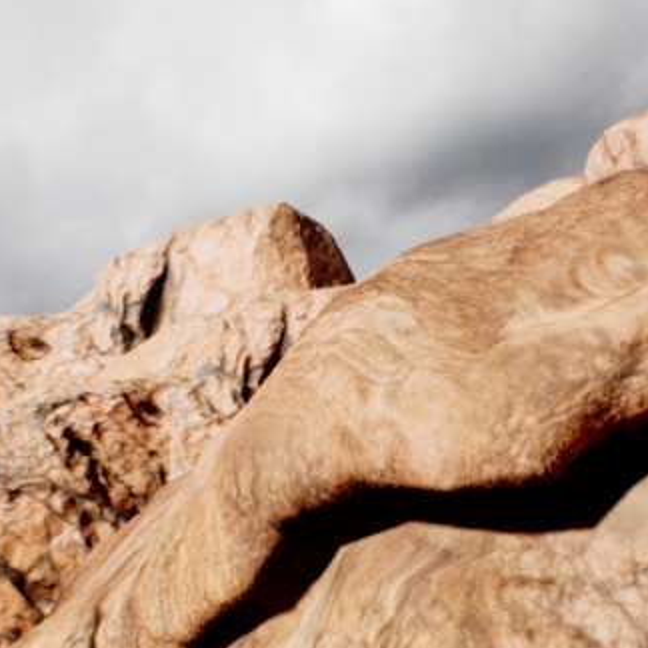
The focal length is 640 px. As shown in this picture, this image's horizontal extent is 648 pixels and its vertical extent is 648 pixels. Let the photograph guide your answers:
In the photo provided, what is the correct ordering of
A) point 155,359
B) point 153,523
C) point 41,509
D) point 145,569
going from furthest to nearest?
point 155,359 → point 41,509 → point 153,523 → point 145,569

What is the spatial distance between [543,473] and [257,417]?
3.87 metres

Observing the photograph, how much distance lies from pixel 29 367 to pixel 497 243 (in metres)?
82.9

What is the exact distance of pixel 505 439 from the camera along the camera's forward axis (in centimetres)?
671

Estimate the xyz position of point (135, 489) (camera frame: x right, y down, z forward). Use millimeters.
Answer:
(-11791, 10562, 39999)

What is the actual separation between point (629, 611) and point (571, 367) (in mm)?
2726

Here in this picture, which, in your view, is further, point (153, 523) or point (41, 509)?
point (41, 509)

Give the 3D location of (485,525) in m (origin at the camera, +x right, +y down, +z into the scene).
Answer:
(2.05, 2.56, 7.72)

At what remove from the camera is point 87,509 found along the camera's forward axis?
38.0 meters

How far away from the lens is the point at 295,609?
8.42 m

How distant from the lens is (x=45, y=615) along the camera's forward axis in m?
36.0

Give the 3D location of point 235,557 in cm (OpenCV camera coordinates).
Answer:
(-115, 306, 808)

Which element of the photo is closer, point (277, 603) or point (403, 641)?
point (403, 641)

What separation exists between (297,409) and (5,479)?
37.0 metres

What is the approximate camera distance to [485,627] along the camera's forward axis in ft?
21.8

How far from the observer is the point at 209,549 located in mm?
8313

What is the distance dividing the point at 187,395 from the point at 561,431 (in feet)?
137

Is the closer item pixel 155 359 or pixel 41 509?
pixel 41 509

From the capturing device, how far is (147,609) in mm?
8923

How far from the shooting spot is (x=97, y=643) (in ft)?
31.7

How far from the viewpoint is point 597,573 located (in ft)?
22.3

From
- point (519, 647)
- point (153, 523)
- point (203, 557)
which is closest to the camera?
point (519, 647)

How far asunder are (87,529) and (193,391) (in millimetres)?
12611
